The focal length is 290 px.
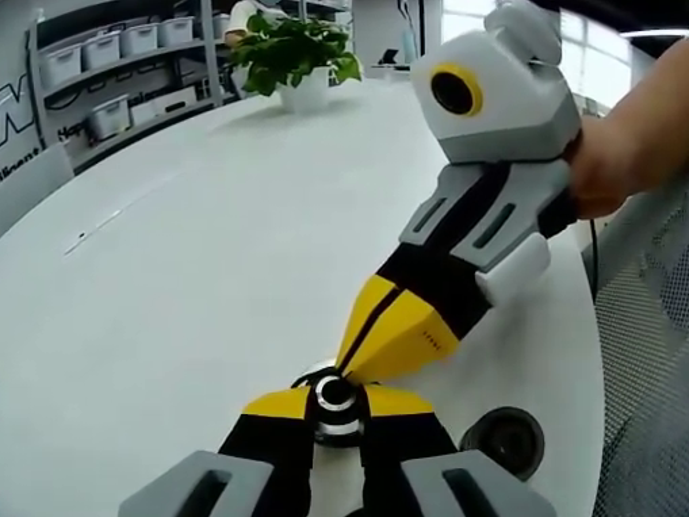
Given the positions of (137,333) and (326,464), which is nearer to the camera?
(326,464)

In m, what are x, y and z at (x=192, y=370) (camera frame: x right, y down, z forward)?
(-0.094, 0.069, 0.150)

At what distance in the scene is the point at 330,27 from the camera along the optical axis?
58.8 cm

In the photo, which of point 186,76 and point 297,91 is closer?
point 297,91

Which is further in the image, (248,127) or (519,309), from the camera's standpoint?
(248,127)

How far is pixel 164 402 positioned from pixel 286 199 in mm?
236

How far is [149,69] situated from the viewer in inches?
67.59

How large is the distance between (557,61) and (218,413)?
0.244 meters

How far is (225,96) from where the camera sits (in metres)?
2.095

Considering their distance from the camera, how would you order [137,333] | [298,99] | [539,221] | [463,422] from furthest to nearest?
1. [298,99]
2. [137,333]
3. [463,422]
4. [539,221]

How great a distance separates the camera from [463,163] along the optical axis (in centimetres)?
14.6

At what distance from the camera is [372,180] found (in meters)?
0.334

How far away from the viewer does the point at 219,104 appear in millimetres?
2071

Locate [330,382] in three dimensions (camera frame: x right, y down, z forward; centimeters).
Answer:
(-0.6, 5.7, 12.4)

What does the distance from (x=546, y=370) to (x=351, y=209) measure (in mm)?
223

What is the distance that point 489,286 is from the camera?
0.092 m

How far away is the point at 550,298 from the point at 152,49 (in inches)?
95.57

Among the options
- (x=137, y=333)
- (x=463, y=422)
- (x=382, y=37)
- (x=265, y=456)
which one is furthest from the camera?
(x=382, y=37)

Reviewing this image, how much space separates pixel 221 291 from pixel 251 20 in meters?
0.760

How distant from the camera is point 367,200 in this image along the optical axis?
0.967 feet

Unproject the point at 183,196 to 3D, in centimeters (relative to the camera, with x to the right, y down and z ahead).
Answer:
(-21.8, -8.3, 33.8)

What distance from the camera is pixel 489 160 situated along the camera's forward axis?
4.95 inches

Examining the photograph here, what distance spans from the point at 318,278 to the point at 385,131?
1.328 ft
